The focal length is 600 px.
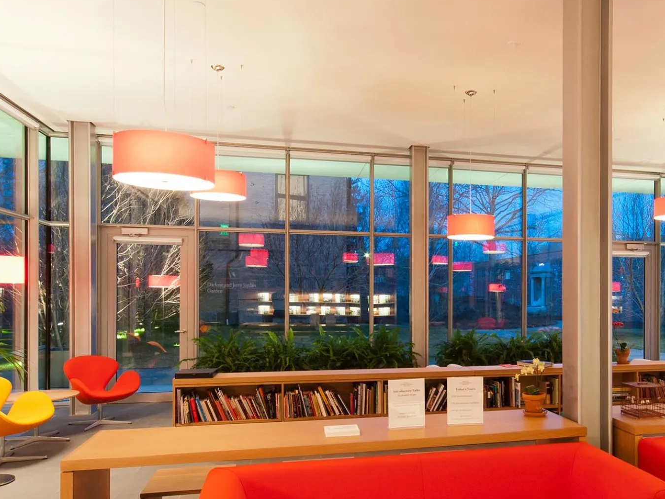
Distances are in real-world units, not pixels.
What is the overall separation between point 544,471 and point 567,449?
7.4 inches

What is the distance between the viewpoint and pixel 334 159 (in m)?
9.22

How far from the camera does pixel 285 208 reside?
360 inches

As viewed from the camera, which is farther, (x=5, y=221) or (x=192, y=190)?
(x=5, y=221)

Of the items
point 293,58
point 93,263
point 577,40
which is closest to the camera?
point 577,40

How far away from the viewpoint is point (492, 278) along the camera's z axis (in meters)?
9.40

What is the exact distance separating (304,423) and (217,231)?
562cm

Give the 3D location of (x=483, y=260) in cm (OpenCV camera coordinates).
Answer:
(244, 17, 939)

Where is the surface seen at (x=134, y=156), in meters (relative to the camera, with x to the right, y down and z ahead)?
(-0.99, -0.47, 3.39)

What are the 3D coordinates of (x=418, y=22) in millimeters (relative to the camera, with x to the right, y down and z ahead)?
(705, -1800, 4803)

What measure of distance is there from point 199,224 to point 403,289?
10.1 feet

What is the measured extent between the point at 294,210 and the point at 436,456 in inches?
249

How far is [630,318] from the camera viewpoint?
986cm

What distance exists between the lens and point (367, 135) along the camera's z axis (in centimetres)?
841

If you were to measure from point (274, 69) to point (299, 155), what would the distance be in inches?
121

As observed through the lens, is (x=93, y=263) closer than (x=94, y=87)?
No

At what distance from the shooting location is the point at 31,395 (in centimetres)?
650

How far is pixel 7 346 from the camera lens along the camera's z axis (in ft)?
24.2

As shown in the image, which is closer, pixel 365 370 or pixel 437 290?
pixel 365 370

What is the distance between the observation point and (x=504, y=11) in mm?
4443

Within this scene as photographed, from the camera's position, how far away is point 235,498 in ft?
9.10

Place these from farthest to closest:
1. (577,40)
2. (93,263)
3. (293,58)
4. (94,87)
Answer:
(93,263)
(94,87)
(293,58)
(577,40)

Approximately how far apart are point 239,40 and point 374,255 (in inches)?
175
